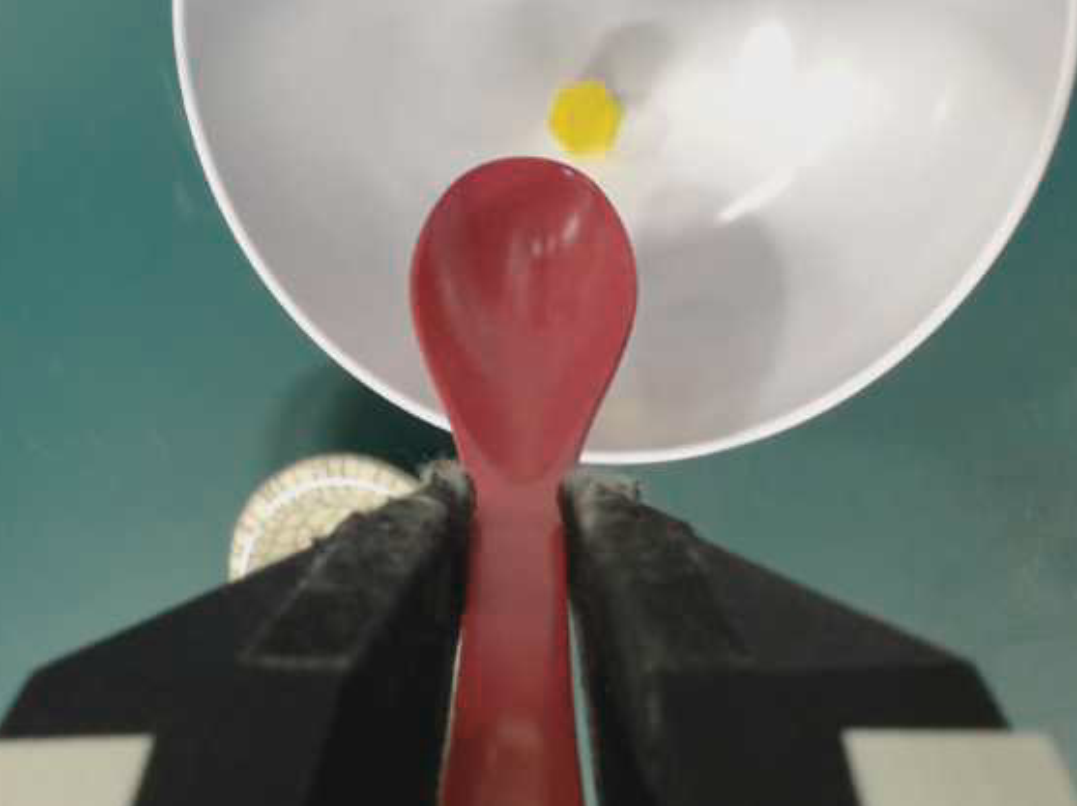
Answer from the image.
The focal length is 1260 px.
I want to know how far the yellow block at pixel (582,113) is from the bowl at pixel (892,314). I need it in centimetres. 7.6 centimetres.
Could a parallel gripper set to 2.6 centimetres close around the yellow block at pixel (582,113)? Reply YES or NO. YES.
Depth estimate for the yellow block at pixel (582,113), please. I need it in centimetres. 24.6 centimetres.
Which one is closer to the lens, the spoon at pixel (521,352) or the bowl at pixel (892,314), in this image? The spoon.
